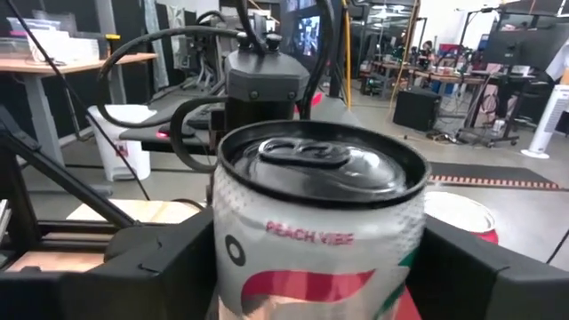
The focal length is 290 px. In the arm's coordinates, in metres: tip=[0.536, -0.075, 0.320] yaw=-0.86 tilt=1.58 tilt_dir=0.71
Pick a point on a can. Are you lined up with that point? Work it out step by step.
Can: pixel (321, 181)
Where the gripper would land if lowered straight down: (309, 210)
Offset right in the picture: about -0.002 m
Offset up in the picture: about -0.030 m (measured parallel to the ground, though from here the point appears above the landing spot)
Picture right, in the arm's axes = (cos(yaw), sin(yaw)) = (cos(-0.86), sin(-0.86)) = (0.652, -0.758)
Picture up, in the arm's axes = (-sin(yaw), cos(yaw)) = (0.758, 0.652)
Move = offset right * picture right + offset up * picture up = -0.002 * (0.652, -0.758) + (-0.030) * (0.758, 0.652) = (-0.024, -0.018) m
Target = tip + move = (0.536, -0.075) + (-0.024, -0.018) = (0.512, -0.093) m
Length of the move = sqrt((-0.024)^2 + (-0.018)^2) = 0.030 m
Lined up (within 0.02 m)? 0.030 >= 0.02, so no
